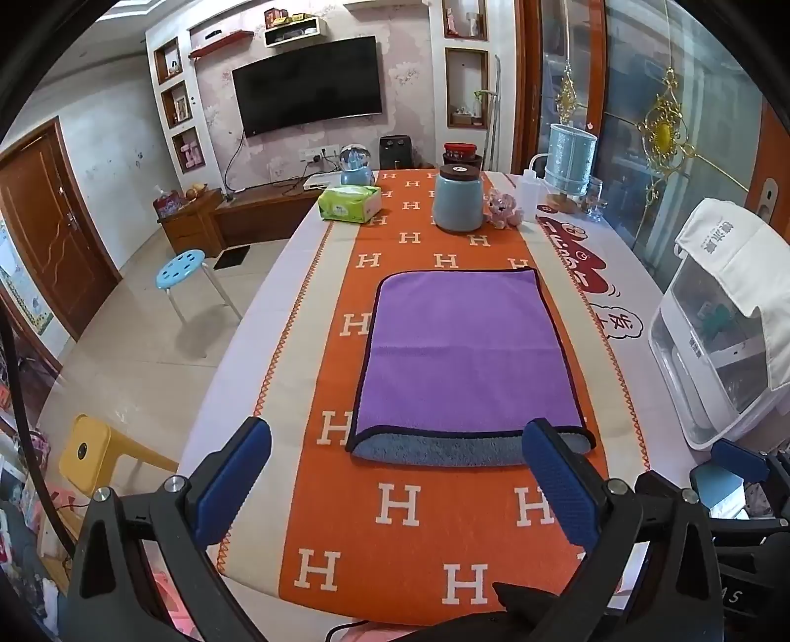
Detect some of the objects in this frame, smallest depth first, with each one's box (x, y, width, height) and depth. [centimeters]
1. purple cloth: [353, 269, 230, 174], 42.0 cm
2. light blue cup: [545, 124, 52, 73], 59.2 cm
3. blue jar: [432, 163, 52, 69], 60.8 cm
4. white plastic bottle: [516, 169, 30, 53], 63.5 cm
5. pink plush toy: [484, 189, 38, 40], 64.3 cm
6. green tissue pack: [317, 185, 65, 39], 68.4 cm
7. blue stool: [155, 249, 87, 75], 125.2 cm

